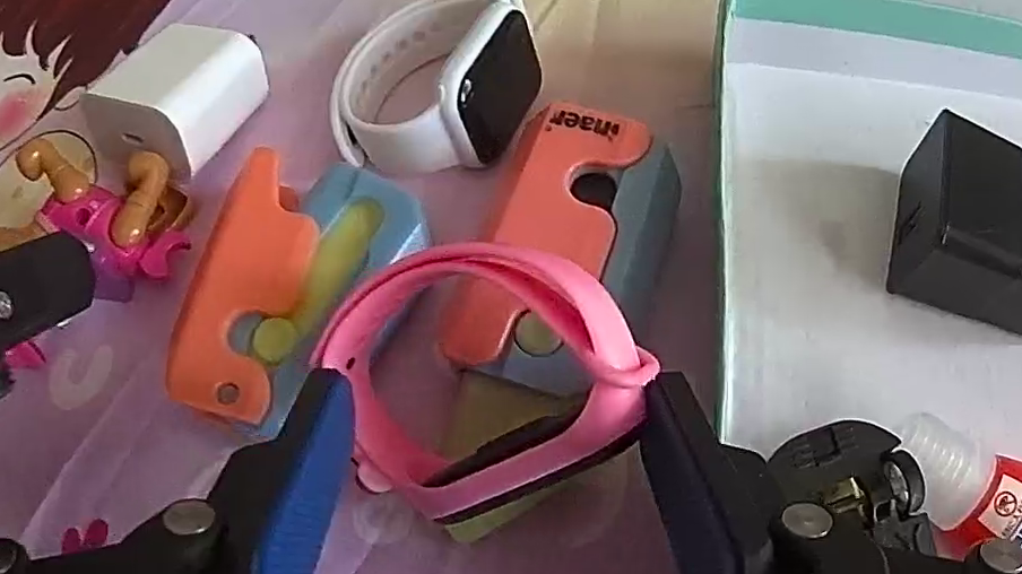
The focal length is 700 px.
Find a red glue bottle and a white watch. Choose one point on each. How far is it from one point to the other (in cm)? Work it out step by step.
Red glue bottle: at (982, 494), depth ≈ 10.7 cm
White watch: at (479, 29), depth ≈ 17.4 cm
Gap in the image plane ≈ 14.6 cm
Depth gap = 17.4 − 10.7 = 6.7 cm
Total distance = √(gap in the image plane² + depth gap²) = √(14.6² + 6.7²) = 16.1 cm
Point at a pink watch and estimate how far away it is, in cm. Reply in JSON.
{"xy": [555, 449], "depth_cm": 11.1}
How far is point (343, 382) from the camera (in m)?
0.115
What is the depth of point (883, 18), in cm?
17.3
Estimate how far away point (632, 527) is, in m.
0.137
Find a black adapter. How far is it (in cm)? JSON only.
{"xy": [995, 228], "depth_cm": 12.8}
